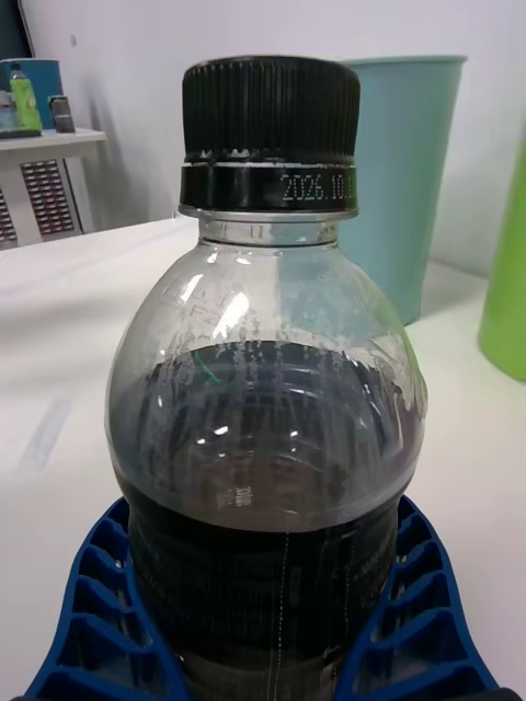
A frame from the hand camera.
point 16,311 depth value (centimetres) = 50.0
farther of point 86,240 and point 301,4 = point 86,240
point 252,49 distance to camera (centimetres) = 77.3
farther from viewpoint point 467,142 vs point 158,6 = point 158,6
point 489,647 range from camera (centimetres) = 18.1
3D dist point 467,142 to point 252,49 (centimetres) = 48.9
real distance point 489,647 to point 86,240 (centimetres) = 76.1
